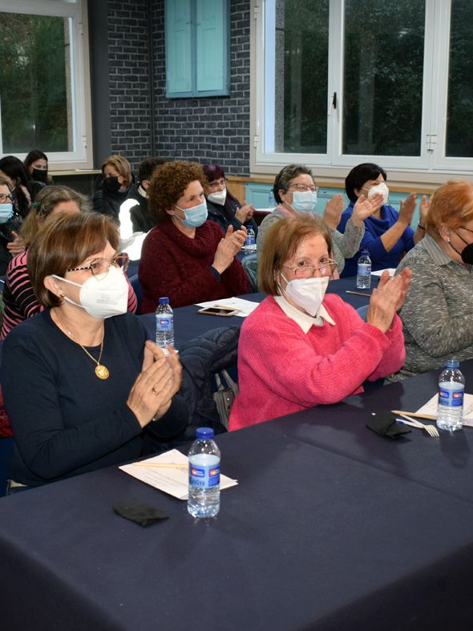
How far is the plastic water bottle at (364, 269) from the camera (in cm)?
456.6
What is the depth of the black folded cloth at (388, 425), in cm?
212.9
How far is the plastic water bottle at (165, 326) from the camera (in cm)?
348.6
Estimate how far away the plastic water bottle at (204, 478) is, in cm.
167.1
